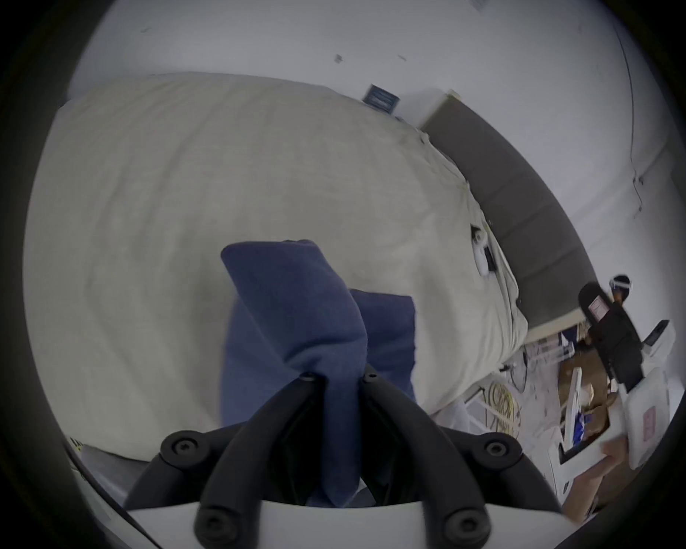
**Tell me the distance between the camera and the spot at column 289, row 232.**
11.8 in

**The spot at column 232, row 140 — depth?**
12.7 in

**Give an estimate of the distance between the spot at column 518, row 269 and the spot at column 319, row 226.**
25.1 in

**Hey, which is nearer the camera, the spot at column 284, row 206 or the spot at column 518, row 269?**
the spot at column 284, row 206

